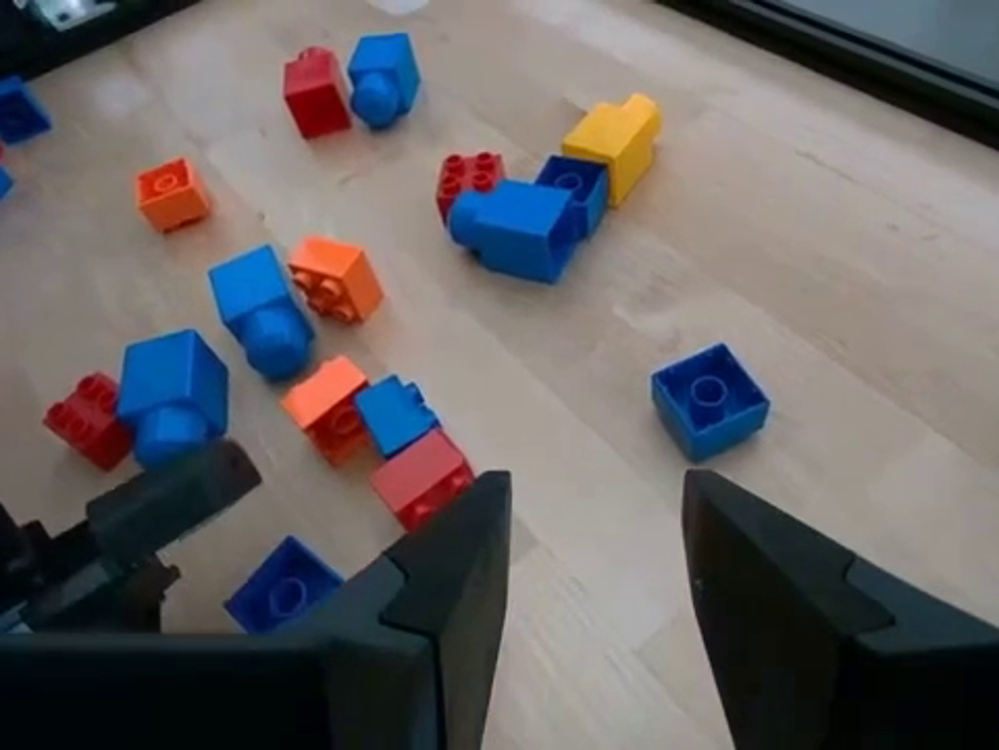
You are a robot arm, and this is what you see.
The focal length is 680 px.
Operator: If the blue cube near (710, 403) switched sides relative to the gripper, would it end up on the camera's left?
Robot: yes
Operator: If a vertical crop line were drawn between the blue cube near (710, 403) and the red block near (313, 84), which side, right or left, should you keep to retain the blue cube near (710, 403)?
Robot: right
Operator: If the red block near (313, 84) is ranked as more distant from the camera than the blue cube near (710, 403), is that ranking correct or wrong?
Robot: correct
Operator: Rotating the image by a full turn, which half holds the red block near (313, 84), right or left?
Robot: left
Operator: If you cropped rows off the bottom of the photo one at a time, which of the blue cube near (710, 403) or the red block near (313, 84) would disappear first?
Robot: the blue cube
